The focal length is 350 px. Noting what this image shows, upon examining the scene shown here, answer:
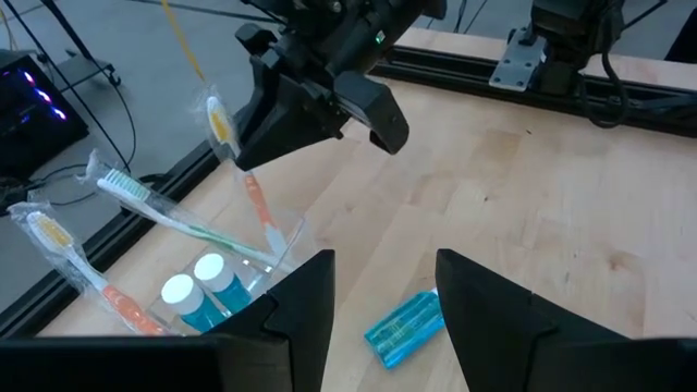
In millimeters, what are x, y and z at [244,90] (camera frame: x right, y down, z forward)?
(-656, -667, 2160)

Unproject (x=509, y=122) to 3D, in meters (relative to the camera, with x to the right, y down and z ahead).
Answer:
(0.208, -0.102, 0.465)

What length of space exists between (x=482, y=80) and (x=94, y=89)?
277.9cm

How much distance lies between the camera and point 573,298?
0.304 metres

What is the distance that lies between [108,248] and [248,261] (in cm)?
16.1

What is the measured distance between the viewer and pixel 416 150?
1.473 ft

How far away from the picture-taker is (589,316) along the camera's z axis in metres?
0.293

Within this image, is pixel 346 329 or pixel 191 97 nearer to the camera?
pixel 346 329

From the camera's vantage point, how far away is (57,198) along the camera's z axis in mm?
1743

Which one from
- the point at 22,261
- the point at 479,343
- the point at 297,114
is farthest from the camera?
the point at 22,261

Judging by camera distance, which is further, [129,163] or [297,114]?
[129,163]

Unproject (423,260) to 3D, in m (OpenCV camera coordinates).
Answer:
(0.070, 0.060, 0.346)

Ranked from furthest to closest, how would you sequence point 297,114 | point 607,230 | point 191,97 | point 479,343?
1. point 191,97
2. point 607,230
3. point 297,114
4. point 479,343

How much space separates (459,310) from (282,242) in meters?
0.250

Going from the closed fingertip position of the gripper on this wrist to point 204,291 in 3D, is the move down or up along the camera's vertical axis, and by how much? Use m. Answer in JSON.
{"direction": "down", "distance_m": 0.048}

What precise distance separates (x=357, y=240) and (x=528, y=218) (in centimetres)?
17.9

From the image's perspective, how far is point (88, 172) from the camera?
0.749 feet

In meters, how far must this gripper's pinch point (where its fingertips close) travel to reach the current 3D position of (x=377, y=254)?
0.250

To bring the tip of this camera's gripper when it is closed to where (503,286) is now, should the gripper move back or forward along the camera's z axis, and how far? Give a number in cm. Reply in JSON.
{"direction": "back", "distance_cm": 3.1}

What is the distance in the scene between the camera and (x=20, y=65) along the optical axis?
178.8cm

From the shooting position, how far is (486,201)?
384 millimetres

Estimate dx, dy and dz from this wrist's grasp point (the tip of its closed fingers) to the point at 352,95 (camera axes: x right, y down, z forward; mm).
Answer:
(-10, -77, 86)

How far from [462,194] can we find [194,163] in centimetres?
33.5

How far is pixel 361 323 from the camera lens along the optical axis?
312 mm

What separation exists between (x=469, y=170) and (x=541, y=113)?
0.149 m

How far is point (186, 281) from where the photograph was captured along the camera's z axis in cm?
24.6

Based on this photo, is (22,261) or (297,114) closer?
(297,114)
